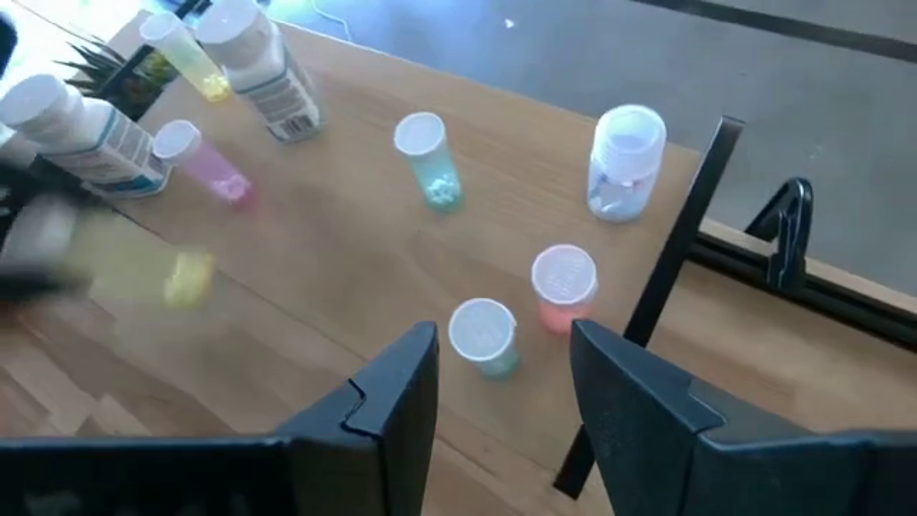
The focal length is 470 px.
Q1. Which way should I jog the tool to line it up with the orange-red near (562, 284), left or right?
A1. right

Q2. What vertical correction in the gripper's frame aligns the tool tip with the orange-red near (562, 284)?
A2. 0.022 m down

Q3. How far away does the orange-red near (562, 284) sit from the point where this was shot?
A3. 0.193 m

